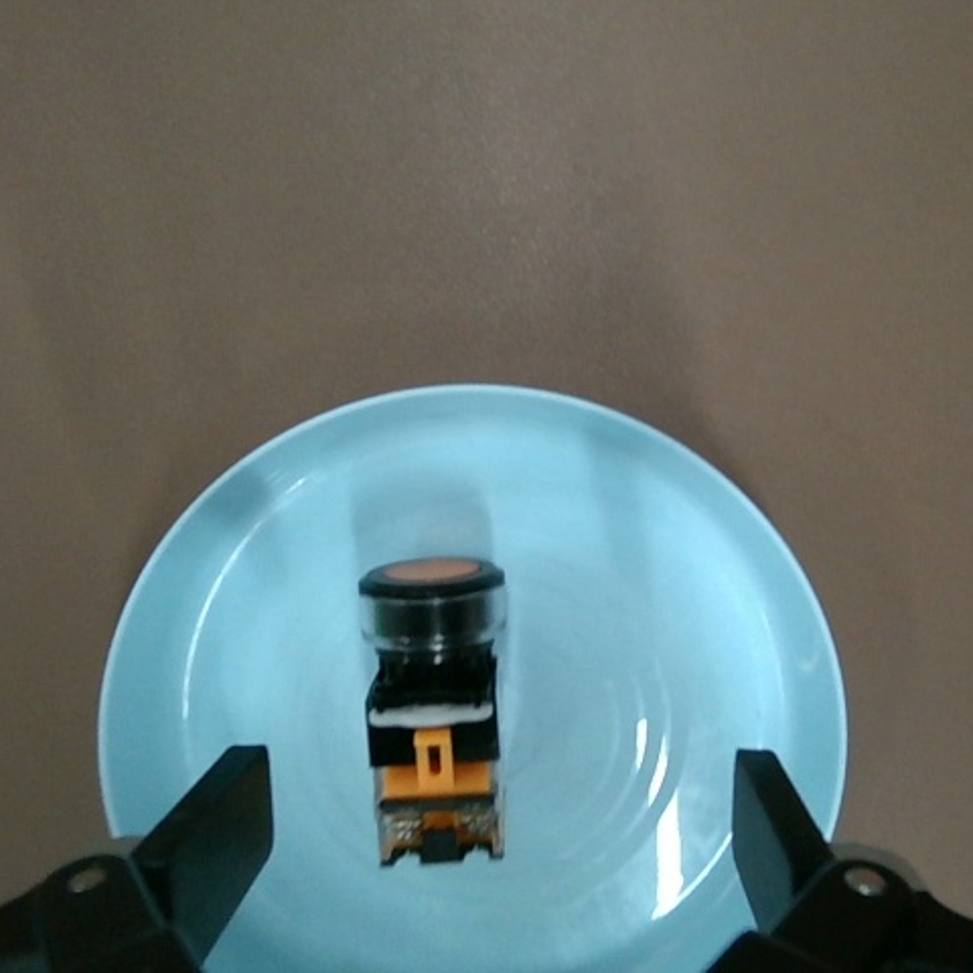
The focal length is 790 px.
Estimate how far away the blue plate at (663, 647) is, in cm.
19.3
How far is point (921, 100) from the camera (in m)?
0.196
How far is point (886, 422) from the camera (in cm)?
20.7
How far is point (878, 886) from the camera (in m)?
0.102
